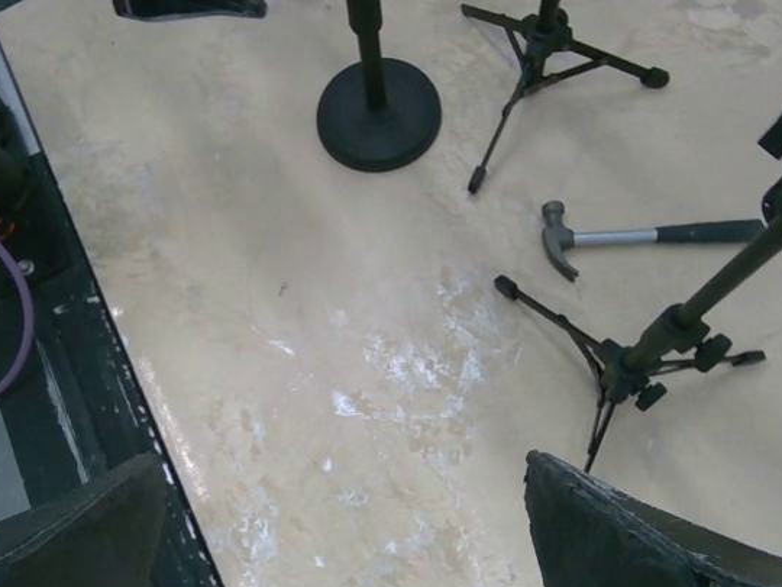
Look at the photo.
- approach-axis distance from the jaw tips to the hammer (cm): 32
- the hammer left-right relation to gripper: right
